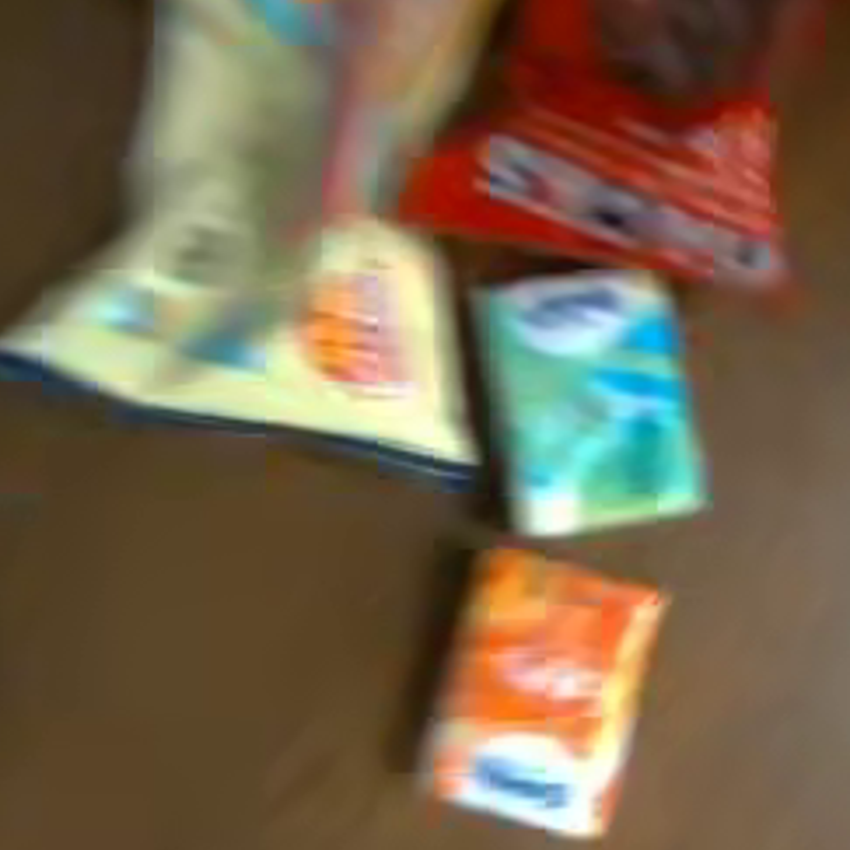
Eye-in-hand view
The true width of the green box at (589, 397) is 5.6 cm.
A grasp on the orange box at (547, 690) requires a jaw opening of about 6.0 cm.
The orange box at (547, 690) has a depth from the camera of 33.2 cm.
